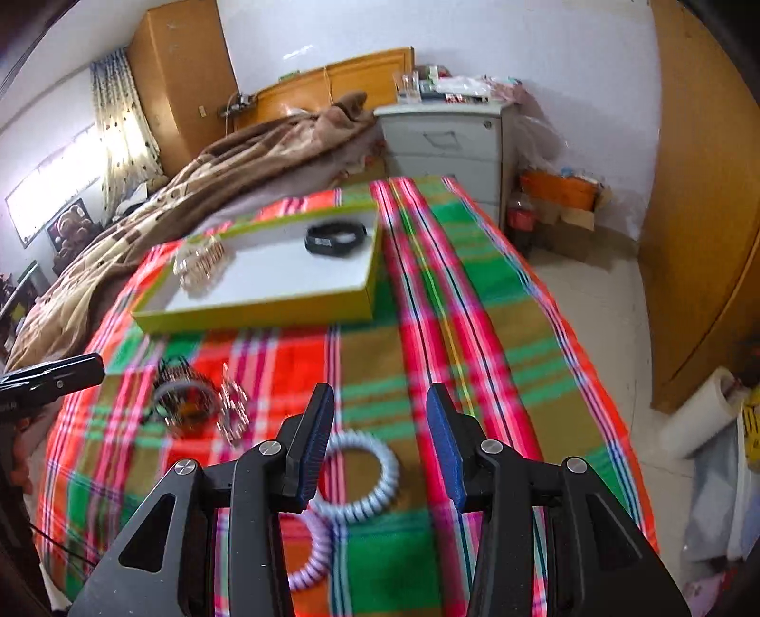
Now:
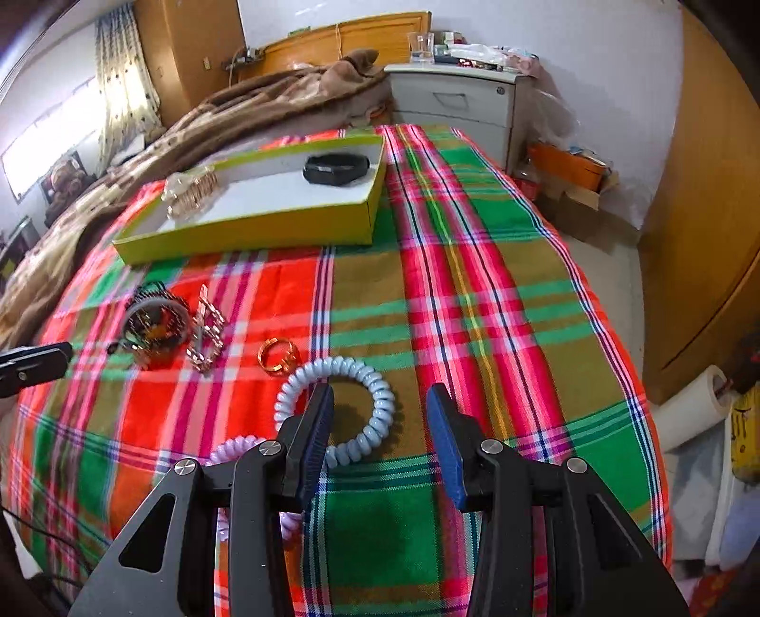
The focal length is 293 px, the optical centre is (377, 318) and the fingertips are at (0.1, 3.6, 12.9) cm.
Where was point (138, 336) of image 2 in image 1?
[168, 409]
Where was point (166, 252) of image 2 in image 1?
[183, 326]
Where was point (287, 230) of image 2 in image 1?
[295, 313]
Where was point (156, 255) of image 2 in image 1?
[173, 328]
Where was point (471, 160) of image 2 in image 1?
[462, 216]
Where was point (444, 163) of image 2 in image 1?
[436, 223]
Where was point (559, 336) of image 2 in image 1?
[544, 395]
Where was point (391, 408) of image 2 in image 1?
[396, 473]
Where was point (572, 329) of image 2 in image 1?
[557, 385]
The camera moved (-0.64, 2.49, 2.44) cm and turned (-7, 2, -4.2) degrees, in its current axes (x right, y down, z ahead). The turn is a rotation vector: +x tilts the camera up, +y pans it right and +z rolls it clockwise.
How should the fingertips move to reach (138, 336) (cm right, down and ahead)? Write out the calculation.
Same point in image 1: (168, 409)
Lens distortion: too large to triangulate
Depth by eye ≈ 14.4 cm
Right of the camera ≈ -15.7 cm
Down from the camera ≈ 1.1 cm
From the fingertips = (right, down, depth) - fingertips = (-15.7, 1.1, 14.4) - (0.1, 3.6, 12.9) = (-15.8, -2.5, 1.5) cm
If I closed now, would that point be between the fingertips? no
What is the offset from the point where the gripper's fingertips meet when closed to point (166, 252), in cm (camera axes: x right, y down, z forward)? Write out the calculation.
Same point in image 1: (183, 326)
Lens distortion: too large to triangulate
Depth by eye ≈ 21.0 cm
Right of the camera ≈ -19.2 cm
Down from the camera ≈ -6.1 cm
From the fingertips = (right, down, depth) - fingertips = (-19.2, -6.1, 21.0) - (0.1, 3.6, 12.9) = (-19.3, -9.7, 8.1) cm
If I closed now, would that point be between the fingertips? no
